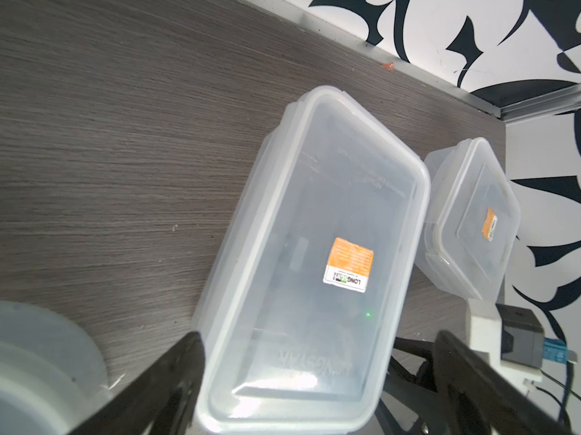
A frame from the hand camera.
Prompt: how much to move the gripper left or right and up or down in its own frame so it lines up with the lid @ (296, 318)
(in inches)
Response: left: 0.5 inches, then down: 1.9 inches

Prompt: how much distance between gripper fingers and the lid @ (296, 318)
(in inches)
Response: 2.9 inches

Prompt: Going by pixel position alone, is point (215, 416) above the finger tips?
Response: no

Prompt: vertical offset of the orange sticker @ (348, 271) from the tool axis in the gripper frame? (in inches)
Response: down: 1.4 inches

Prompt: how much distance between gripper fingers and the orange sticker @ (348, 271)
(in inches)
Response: 3.6 inches

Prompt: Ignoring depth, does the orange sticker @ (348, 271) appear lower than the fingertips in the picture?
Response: no

